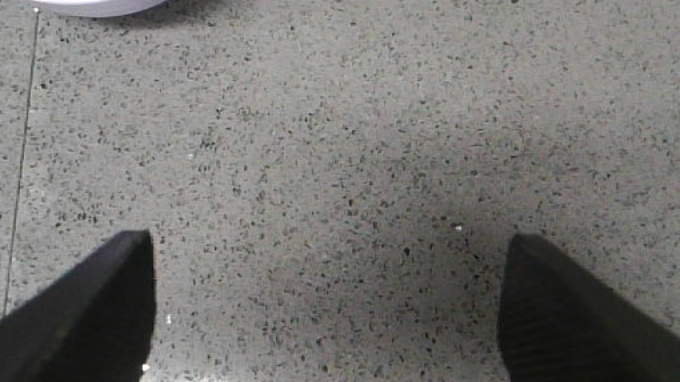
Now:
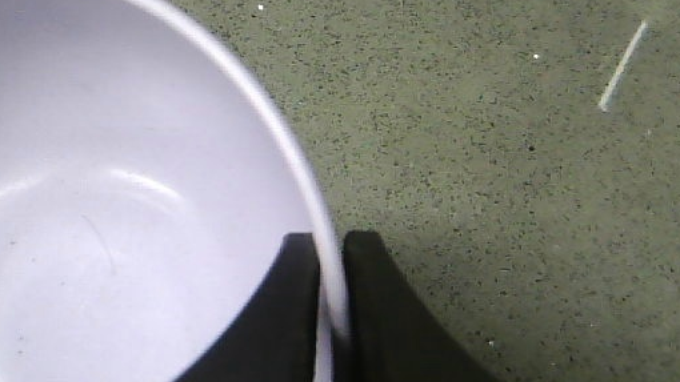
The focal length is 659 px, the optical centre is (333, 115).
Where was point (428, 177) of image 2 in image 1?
[391, 39]
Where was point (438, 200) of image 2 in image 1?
[402, 66]
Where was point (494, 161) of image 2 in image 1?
[469, 17]
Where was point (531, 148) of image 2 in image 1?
[514, 0]
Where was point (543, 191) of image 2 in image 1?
[525, 52]
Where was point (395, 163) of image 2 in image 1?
[352, 22]
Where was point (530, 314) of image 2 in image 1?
[503, 196]
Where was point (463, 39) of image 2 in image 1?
out of view
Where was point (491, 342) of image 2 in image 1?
[458, 228]
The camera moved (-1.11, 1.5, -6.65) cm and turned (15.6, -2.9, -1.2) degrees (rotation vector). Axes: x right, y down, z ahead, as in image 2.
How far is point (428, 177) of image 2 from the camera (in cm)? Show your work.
In image 1: (391, 39)
Lens distortion: small
Without the rotation = (391, 39) rotated by (-15.6, 2.9, 1.2) degrees = (425, 221)
Shift in y = 221 - 177 = 44 px
Pixels from centre = 221 - 115 = 106 px
Depth = (focal length × move down - pixels from centre × move ahead) / shift = (659 × 1.5 - 106 × (-6.65)) / 44 = (988.5 - (-704.9)) / 44 = 1693.4 / 44 = 38.5 cm
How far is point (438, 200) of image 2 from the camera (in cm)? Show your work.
In image 1: (402, 66)
Lens distortion: small
Without the rotation = (402, 66) rotated by (-15.6, 2.9, 1.2) degrees = (437, 249)
Shift in y = 249 - 200 = 49 px
Pixels from centre = 249 - 115 = 134 px
Depth = (focal length × move down - pixels from centre × move ahead) / shift = (659 × 1.5 - 134 × (-6.65)) / 49 = (988.5 - (-891.1)) / 49 = 1879.6 / 49 = 38.4 cm
